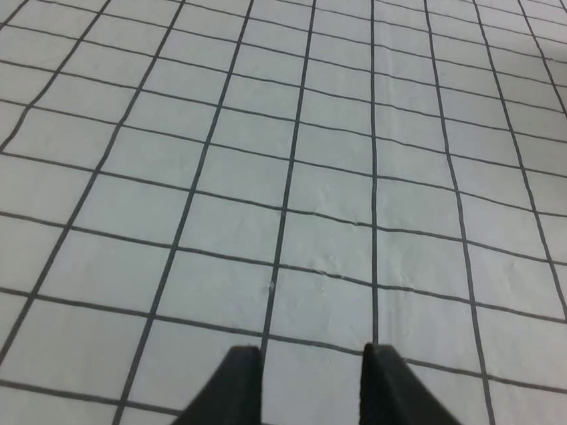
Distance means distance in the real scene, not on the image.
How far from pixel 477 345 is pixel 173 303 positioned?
14.9cm

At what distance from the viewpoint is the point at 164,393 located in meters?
0.250

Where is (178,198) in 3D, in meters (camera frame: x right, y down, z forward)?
(-0.058, -0.008, 0.335)

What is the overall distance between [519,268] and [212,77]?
9.41 inches

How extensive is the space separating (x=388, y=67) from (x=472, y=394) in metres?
0.285

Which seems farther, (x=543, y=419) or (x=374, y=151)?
(x=374, y=151)

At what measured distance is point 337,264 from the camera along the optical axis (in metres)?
0.319

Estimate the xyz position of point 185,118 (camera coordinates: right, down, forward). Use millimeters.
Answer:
(-63, -60, 389)

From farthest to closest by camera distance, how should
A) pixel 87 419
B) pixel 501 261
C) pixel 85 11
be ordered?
pixel 85 11, pixel 501 261, pixel 87 419

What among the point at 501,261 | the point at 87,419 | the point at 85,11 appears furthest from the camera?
the point at 85,11

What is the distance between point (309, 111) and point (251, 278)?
158 millimetres

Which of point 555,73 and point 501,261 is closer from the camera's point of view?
point 501,261

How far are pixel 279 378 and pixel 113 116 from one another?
20.3 centimetres

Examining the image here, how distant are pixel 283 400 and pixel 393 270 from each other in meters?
0.101

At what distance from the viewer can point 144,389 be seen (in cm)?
24.9

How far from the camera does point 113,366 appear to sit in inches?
10.05

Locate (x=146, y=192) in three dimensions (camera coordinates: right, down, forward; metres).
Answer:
(-0.076, -0.011, 0.335)

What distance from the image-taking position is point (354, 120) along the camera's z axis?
419 mm

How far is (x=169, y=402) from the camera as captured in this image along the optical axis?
24.7 centimetres

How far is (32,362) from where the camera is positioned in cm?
25.0

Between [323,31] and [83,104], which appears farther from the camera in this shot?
[323,31]

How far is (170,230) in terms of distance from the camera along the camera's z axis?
317 mm

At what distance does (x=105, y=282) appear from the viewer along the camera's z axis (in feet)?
0.938
